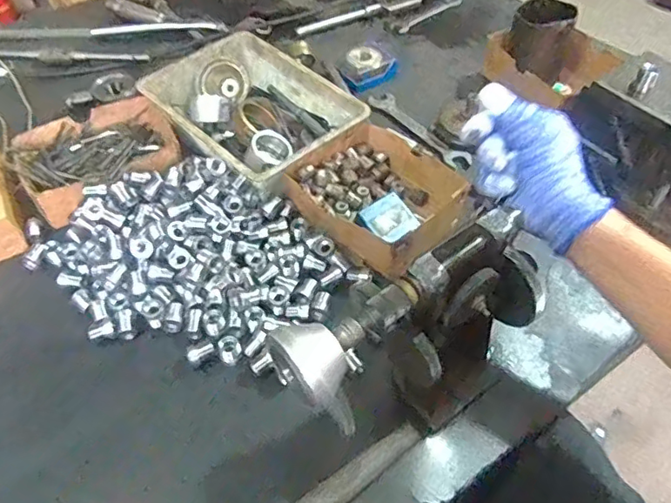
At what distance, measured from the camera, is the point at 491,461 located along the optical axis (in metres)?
0.454

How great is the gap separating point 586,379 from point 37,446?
473 mm

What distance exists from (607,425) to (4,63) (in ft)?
3.961

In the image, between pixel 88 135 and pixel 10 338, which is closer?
pixel 10 338

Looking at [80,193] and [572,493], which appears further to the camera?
[80,193]

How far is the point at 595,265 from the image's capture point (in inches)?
16.94

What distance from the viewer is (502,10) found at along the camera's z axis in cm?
96.1

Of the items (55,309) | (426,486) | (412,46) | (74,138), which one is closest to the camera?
(426,486)

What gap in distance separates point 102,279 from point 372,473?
0.319 m

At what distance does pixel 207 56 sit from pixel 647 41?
7.201ft

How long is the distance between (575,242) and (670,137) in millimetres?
227

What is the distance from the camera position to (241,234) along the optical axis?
22.92 inches

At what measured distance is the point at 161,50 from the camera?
850 mm

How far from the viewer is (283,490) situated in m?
0.431

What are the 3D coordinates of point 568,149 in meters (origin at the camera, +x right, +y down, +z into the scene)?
(0.176, -0.077, 0.425)

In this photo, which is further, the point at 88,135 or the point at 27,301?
the point at 88,135

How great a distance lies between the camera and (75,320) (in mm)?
537

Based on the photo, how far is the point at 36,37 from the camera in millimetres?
875

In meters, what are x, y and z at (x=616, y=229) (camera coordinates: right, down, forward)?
(0.207, -0.016, 0.415)

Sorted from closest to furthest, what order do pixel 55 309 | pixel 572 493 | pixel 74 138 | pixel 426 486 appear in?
pixel 426 486 < pixel 572 493 < pixel 55 309 < pixel 74 138

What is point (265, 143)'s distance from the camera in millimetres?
634

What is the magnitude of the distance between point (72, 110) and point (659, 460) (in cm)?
114.5

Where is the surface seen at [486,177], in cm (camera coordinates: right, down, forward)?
(12.5, -6.2, 46.3)
